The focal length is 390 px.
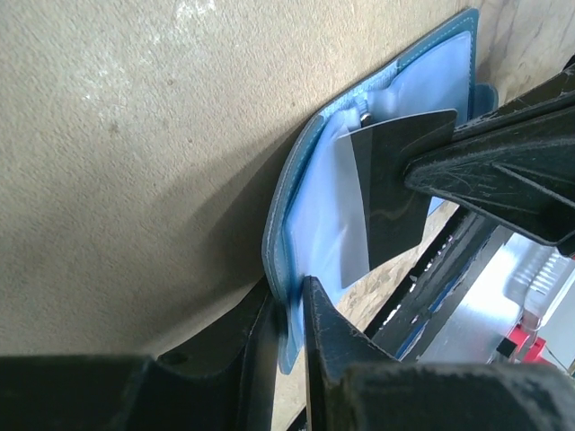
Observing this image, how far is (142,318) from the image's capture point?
123 millimetres

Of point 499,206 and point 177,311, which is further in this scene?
point 499,206

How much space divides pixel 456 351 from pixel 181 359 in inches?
17.87

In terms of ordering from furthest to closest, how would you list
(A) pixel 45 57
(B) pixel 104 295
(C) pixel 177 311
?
(C) pixel 177 311
(B) pixel 104 295
(A) pixel 45 57

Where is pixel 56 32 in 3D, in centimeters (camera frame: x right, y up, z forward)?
(-4.5, 3.6, 7.8)

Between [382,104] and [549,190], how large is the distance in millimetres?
79

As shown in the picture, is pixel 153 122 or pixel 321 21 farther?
pixel 321 21

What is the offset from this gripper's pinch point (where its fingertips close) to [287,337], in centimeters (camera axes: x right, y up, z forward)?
(-0.1, -2.3, 0.4)

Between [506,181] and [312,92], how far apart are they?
0.095m

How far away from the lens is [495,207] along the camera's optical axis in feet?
0.555

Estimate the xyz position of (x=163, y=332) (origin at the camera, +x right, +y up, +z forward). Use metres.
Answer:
(-0.042, -0.039, 0.132)

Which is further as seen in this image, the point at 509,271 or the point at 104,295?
the point at 509,271

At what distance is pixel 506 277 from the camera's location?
0.461m

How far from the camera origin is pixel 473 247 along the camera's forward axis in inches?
12.13

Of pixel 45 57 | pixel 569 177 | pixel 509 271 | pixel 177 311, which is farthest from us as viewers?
pixel 509 271

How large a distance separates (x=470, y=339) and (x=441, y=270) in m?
0.245

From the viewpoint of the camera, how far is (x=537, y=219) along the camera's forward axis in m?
0.171

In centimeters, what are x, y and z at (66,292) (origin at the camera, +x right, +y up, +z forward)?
(-5.7, -2.0, 10.3)

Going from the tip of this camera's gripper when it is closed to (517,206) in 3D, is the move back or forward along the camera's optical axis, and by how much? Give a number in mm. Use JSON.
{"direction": "forward", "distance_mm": 22}

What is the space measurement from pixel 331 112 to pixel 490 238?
25.6cm

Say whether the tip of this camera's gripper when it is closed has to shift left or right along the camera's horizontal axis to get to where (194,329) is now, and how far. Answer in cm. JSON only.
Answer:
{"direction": "left", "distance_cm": 3.5}

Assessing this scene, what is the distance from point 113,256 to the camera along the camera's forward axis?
10.7 cm

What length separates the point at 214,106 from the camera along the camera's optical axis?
10.8 centimetres

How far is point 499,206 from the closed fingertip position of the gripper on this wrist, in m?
0.102

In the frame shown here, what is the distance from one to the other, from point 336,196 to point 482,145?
6.1 centimetres

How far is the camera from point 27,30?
0.075 m

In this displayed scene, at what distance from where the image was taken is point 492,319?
524 millimetres
